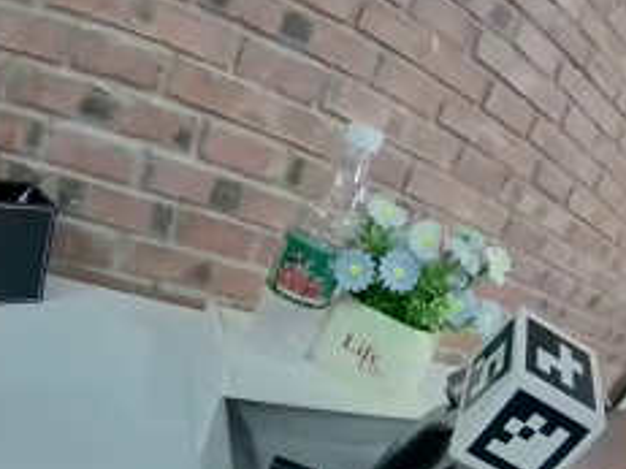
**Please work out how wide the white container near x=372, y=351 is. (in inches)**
The white container near x=372, y=351: about 2.7 in.

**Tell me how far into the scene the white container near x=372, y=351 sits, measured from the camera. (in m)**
The camera is 0.382 m from the white container near x=372, y=351.

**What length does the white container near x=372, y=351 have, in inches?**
4.2 in or so.

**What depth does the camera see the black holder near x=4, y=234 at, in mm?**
Roughly 355 mm.

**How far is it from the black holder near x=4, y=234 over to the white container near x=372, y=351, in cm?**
About 39.1 cm apart.

